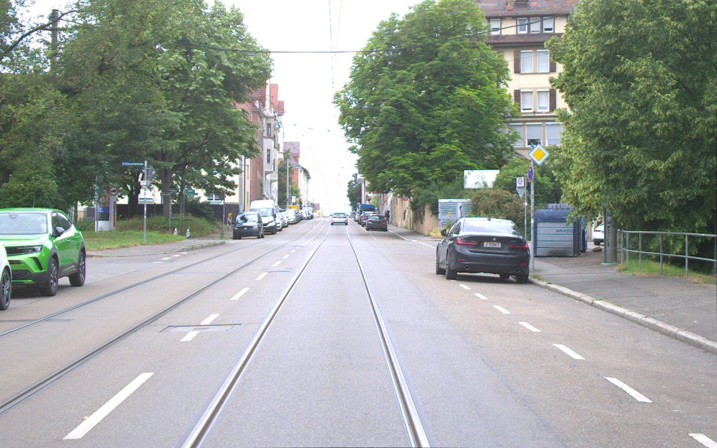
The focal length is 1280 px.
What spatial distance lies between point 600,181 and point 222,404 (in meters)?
24.2

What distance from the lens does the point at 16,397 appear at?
33.9ft

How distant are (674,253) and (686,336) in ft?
55.7

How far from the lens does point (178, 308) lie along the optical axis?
63.5ft

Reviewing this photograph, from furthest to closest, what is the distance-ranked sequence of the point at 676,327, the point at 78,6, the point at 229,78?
the point at 229,78 → the point at 78,6 → the point at 676,327

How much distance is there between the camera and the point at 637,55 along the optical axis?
26165 millimetres

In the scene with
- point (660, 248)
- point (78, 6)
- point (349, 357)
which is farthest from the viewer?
point (78, 6)

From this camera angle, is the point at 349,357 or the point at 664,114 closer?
the point at 349,357

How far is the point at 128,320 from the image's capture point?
679 inches

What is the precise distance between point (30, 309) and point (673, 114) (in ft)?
40.9

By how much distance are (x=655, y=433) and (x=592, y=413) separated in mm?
712

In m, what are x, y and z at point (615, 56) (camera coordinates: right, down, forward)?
(5.30, -3.31, 26.10)

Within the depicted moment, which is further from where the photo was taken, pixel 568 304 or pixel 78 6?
pixel 78 6

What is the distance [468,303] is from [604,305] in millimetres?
2399

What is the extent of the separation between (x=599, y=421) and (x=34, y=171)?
139ft

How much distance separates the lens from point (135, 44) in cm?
5184

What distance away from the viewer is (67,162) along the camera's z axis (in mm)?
52333

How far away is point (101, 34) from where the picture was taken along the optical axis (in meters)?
50.2

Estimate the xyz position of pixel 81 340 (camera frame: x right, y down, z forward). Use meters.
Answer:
(-3.14, 1.37, 14.65)

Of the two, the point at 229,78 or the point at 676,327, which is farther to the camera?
the point at 229,78

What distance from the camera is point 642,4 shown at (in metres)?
25.2

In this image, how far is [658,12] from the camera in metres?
25.2

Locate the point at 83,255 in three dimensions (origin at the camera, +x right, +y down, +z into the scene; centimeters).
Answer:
(-506, 67, 2378)
